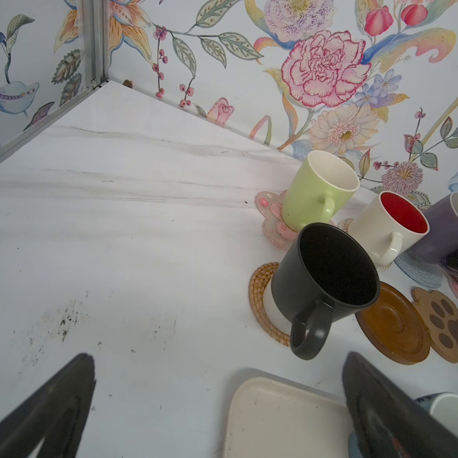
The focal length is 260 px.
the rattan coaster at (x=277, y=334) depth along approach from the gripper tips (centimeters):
14.9
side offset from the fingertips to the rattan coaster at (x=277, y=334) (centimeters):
7.0 to the right
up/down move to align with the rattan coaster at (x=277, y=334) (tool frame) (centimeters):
15.3 down
